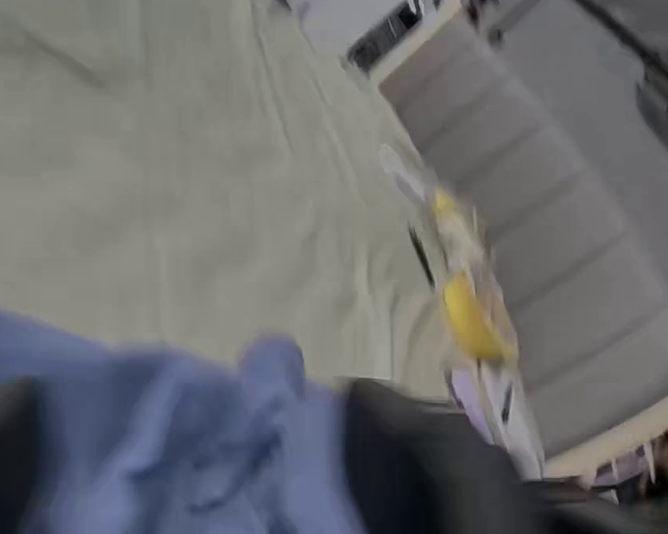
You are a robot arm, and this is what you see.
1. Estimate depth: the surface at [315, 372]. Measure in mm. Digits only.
344
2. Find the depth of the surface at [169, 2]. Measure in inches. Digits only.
19.4
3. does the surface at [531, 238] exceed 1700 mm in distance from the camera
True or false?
False
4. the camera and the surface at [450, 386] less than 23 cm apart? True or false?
False
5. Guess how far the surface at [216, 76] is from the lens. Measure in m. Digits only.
0.475
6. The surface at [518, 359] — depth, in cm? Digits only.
93.0
